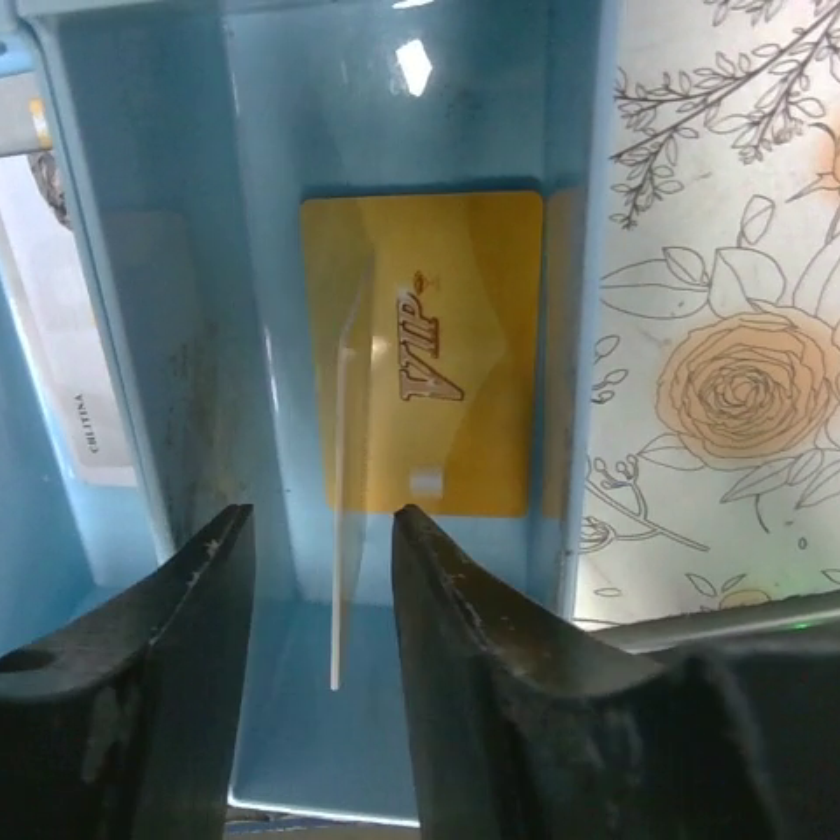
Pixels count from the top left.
The orange-gold card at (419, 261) sits 6.9 inches from the camera.
To bring the tool in line with the orange-gold card, nudge it right.
